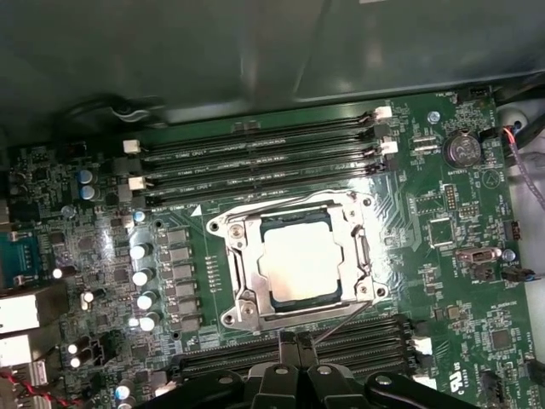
### What's the depth to the cpu cover seen at 247,273? In inches, please. Answer in JSON.
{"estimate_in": 7.7}

### Work out how far the green motherboard seen at 442,256 is from the camera's viewpoint. In inches, please. Answer in JSON.
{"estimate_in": 8.3}

### How much distance separates the camera from the point at 233,302? In inches, please. Answer in JSON.
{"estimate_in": 7.9}

### From the camera's point of view, is the point at 255,336 more than 11 inches away? Answer in JSON.
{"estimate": false}

